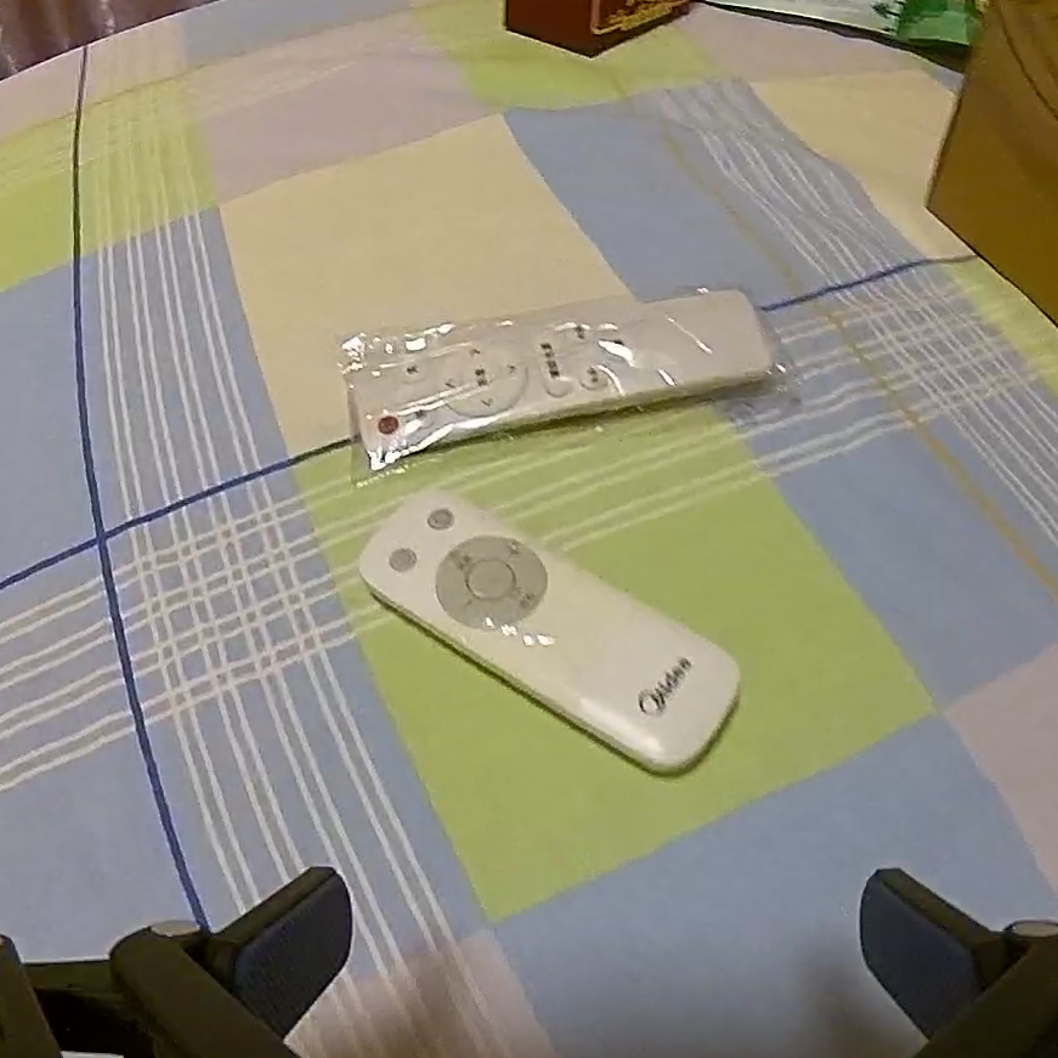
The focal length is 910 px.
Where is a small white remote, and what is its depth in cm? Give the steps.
Location: (577, 645)
Opposite edges: (378, 531), (719, 727)
Apparent size = √((719 - 378)² + (727 - 531)²) = 393 px
True size ≈ 11.6 cm
Depth = focal length · true size / apparent size = 910 · 11.6 / 393 = 26.9 cm
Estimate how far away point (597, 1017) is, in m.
0.219
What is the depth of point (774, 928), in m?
0.232
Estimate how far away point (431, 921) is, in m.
0.228
